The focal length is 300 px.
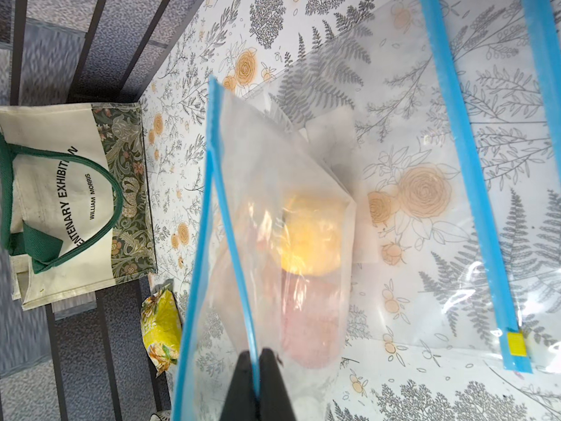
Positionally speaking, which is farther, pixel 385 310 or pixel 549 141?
pixel 385 310

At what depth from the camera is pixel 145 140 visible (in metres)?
0.606

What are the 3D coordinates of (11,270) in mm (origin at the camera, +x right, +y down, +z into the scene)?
(-486, 101, 504)

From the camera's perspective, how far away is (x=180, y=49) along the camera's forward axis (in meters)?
0.477

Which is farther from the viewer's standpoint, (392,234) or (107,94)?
(107,94)

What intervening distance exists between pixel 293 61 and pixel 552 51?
20.9 cm

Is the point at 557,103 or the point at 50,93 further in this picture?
the point at 50,93

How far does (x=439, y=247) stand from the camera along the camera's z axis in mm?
252

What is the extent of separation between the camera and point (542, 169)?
0.676ft

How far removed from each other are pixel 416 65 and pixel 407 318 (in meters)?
0.197

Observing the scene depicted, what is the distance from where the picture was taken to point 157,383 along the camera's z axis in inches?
27.45

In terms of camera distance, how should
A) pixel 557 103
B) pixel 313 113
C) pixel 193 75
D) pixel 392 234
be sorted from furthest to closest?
1. pixel 193 75
2. pixel 313 113
3. pixel 392 234
4. pixel 557 103

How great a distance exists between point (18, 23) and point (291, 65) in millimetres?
427

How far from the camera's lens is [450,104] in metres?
0.235

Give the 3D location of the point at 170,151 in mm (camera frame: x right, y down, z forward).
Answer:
(-204, -103, 534)

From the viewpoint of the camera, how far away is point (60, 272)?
1.640 ft

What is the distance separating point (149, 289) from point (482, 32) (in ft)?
2.305

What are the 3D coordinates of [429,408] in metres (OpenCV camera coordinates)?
(0.123, 0.154, 0.273)

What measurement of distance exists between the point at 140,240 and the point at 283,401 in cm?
61.6

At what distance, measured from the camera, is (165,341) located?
542 mm

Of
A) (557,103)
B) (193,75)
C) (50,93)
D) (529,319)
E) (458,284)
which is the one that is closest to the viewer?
(557,103)

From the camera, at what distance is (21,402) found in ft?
1.739

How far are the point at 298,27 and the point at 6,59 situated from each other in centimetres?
50.6
